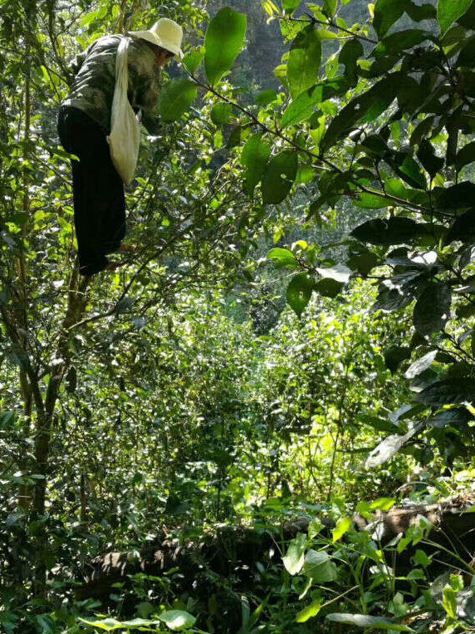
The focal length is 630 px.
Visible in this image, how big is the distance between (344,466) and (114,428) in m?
1.35

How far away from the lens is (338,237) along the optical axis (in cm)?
1903

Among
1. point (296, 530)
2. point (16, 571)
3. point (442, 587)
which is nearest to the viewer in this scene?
point (442, 587)

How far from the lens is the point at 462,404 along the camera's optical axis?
2.88ft

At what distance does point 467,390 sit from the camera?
874 mm

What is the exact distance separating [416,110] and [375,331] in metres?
2.23

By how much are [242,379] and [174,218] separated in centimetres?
115

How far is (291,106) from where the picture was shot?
31.1 inches

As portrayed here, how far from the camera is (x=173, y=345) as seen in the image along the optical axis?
3.02 metres

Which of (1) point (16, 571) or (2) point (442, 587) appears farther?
(1) point (16, 571)

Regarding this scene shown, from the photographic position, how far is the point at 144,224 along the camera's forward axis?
8.29 feet

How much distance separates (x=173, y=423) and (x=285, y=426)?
539 mm

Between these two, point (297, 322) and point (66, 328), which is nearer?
point (66, 328)

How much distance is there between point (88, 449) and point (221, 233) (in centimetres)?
101

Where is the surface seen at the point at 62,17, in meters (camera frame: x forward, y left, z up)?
(2.68, 0.73, 1.24)

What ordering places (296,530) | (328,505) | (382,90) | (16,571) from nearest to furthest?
1. (382,90)
2. (16,571)
3. (328,505)
4. (296,530)

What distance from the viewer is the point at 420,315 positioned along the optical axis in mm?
831

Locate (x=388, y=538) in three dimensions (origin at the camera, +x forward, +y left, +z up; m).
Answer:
(2.30, -0.55, -0.81)

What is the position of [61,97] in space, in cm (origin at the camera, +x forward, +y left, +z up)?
(265, 73, 91)

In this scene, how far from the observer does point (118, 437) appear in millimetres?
2905

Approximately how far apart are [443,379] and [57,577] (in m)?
1.57

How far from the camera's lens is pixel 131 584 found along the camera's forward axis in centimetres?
254
